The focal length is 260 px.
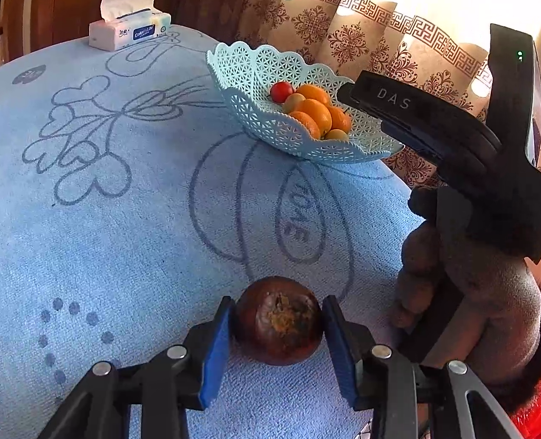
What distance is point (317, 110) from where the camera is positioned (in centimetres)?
23.7

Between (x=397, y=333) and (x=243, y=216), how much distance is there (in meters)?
0.131

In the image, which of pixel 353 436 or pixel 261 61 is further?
pixel 261 61

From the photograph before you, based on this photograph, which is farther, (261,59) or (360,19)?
(360,19)

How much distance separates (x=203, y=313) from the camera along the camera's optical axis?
0.127 m

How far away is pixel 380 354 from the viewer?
6.9 centimetres

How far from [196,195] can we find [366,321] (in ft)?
0.460

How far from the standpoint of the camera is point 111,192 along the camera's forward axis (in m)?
0.155

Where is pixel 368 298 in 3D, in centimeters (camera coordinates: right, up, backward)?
(6.4, -5.2, -15.8)

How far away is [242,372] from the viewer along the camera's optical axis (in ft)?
0.368

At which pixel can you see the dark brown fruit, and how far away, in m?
(278, 326), 0.097 m

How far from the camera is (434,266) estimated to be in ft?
0.386

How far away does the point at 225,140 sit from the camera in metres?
0.222

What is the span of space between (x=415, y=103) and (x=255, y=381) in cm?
15.5

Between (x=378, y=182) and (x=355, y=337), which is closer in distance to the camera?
(x=355, y=337)

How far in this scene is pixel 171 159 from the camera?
0.189 metres

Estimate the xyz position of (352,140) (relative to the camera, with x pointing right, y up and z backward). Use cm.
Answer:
(9.3, 9.2, -28.1)

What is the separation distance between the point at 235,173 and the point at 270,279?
10.9cm

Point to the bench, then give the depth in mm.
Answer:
(112,253), 132 mm
